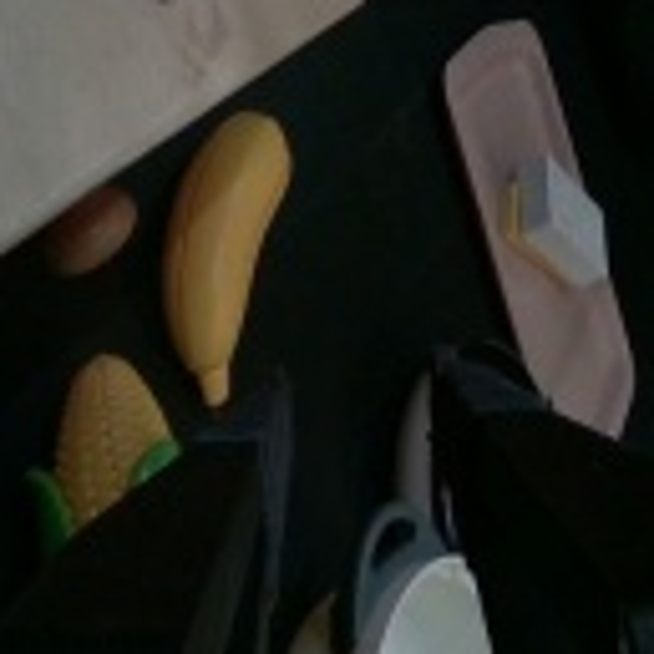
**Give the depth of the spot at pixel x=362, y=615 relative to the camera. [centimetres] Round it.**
Close to 25 cm.

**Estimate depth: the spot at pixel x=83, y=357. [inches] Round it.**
It's roughly 10 in from the lens.

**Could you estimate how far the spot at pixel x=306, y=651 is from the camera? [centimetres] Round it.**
I'd say 26 cm.

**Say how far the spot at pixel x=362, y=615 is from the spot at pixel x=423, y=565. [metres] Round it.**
~0.03 m

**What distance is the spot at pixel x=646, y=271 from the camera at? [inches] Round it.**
I'd say 24 in.

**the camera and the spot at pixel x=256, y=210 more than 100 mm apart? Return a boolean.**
true

